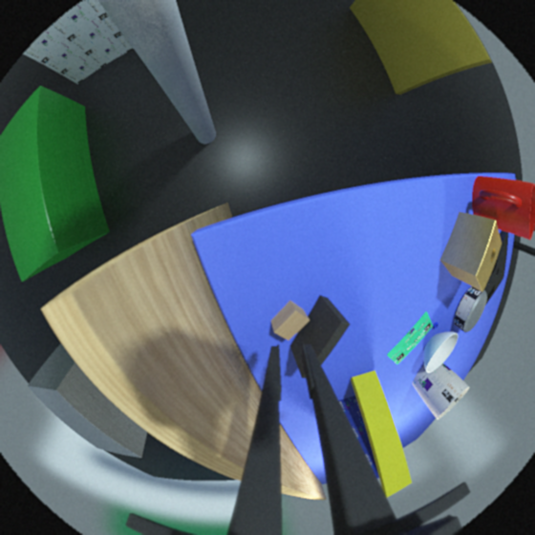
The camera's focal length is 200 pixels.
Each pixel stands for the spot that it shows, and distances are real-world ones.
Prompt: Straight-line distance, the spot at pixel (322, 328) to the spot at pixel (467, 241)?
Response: approx. 216 mm

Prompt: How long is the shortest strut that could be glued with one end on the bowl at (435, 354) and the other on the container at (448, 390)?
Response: approx. 20 mm

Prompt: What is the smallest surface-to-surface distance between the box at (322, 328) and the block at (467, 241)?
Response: approx. 172 mm

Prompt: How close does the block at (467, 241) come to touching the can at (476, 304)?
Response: approx. 80 mm

